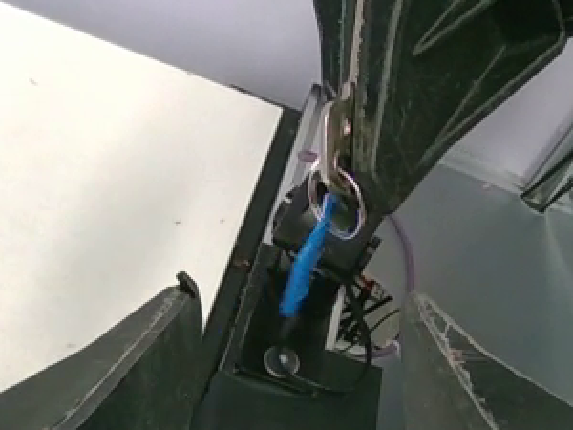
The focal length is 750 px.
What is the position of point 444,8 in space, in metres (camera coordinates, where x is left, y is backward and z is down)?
(-0.038, -0.181, -0.050)

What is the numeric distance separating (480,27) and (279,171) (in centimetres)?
60.2

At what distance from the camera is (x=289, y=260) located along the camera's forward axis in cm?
65.4

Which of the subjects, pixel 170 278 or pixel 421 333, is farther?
pixel 170 278

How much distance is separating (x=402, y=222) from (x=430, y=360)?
0.697 m

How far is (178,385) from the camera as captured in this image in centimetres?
13.5

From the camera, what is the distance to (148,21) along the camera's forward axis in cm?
86.8

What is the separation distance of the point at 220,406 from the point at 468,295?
29.4 centimetres

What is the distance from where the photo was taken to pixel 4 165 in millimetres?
689

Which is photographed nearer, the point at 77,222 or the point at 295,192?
the point at 295,192

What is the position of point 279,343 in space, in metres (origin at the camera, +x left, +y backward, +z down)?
(0.005, -0.636, 0.108)

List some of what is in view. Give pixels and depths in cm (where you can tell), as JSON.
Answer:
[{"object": "thin metal strip", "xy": [358, 25], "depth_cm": 17.2}, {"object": "keyring", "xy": [337, 195]}]

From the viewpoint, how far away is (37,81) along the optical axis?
0.771m

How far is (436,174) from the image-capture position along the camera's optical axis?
86.1 cm

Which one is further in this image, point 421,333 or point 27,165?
point 27,165

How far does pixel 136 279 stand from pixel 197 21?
0.342m

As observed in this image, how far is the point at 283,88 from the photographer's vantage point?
2.917 feet

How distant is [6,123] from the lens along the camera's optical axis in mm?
723
